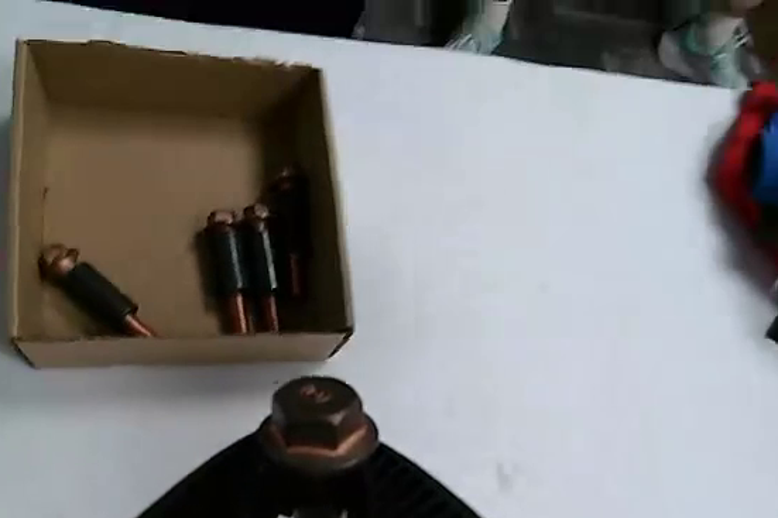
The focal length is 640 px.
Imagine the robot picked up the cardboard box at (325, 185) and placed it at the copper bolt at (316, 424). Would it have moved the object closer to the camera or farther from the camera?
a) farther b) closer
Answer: b
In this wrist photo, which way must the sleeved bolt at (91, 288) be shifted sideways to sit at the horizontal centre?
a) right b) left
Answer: a
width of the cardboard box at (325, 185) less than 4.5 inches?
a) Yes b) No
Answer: b
